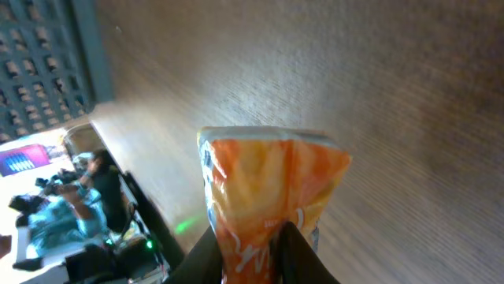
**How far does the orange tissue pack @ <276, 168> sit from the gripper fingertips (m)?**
approx 0.031 m

